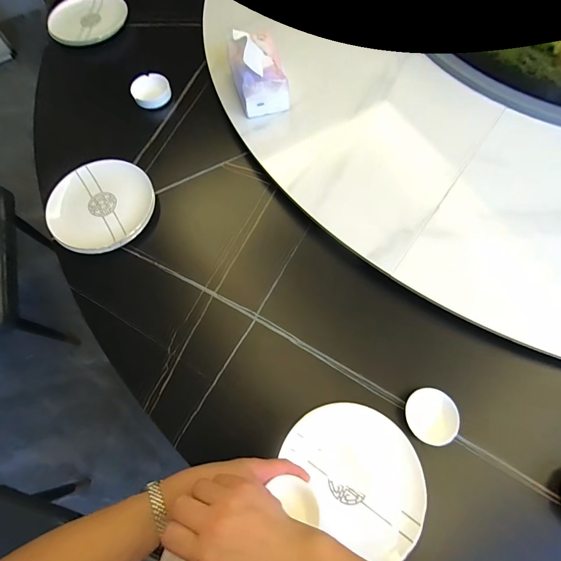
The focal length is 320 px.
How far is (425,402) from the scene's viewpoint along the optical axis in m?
0.474

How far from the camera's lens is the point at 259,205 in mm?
666

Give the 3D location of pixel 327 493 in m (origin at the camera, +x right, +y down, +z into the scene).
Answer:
(0.065, 0.295, 0.447)

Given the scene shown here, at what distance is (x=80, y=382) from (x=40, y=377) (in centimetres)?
16.3

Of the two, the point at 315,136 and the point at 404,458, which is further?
the point at 315,136

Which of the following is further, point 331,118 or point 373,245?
point 331,118

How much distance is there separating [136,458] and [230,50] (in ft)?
4.238

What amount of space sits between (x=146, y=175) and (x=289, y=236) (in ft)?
1.036

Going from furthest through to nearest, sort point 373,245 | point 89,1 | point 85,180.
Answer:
point 89,1 > point 85,180 > point 373,245

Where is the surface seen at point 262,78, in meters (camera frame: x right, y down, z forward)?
(-0.035, -0.389, 0.622)

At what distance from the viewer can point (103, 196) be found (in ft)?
2.094

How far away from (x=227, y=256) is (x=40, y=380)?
1.129 m

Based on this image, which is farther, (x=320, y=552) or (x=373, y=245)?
(x=373, y=245)

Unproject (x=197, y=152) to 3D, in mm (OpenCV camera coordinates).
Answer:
(-178, -275, 695)

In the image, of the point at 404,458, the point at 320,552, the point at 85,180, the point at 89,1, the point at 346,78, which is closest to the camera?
the point at 320,552

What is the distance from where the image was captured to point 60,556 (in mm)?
266

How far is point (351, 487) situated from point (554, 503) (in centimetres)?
29.1

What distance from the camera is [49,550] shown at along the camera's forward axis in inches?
10.53

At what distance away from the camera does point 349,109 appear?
2.270 feet

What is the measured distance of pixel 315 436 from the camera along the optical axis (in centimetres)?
46.9

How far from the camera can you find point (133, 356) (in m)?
0.535

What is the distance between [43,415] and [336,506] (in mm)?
1319

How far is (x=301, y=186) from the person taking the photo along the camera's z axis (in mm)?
615
